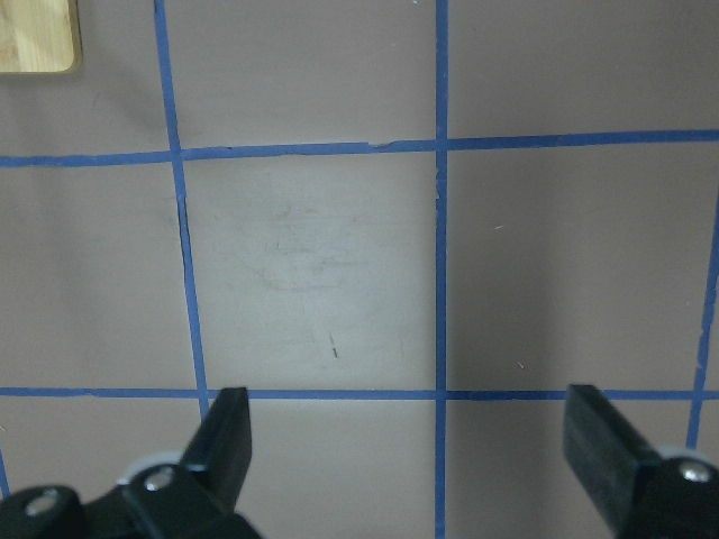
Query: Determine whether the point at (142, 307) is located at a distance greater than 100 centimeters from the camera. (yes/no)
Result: no
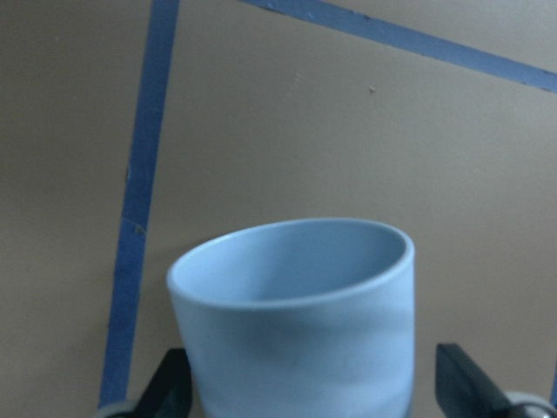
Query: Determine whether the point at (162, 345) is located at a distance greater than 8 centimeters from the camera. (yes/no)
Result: yes
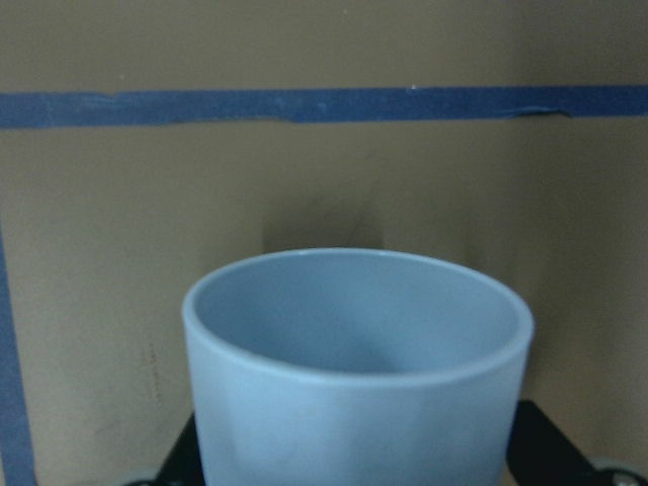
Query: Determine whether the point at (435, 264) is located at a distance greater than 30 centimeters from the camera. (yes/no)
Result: no
